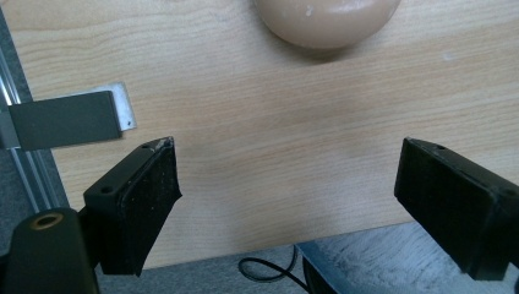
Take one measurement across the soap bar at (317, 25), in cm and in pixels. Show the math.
Physical size ≈ 4.1 cm
Opposite edges: (266, 25), (383, 25)
Size in the image = 383 − 266 = 117 px
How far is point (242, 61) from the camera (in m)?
0.11
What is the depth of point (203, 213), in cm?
12.5
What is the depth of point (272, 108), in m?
0.11
